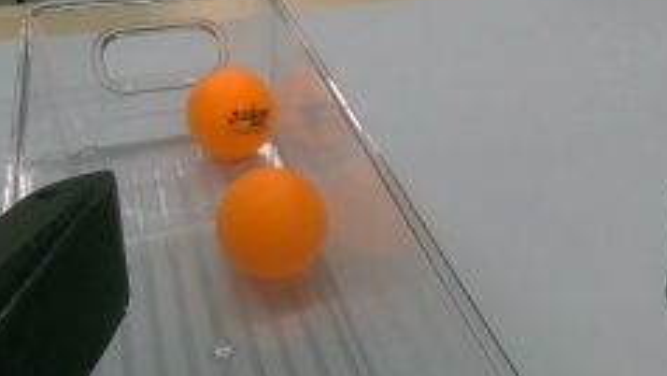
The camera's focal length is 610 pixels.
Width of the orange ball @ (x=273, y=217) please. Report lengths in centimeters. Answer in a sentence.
The breadth of the orange ball @ (x=273, y=217) is about 3.8cm.
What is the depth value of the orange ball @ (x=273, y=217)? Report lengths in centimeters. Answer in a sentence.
The orange ball @ (x=273, y=217) sits 20.7cm from the camera.
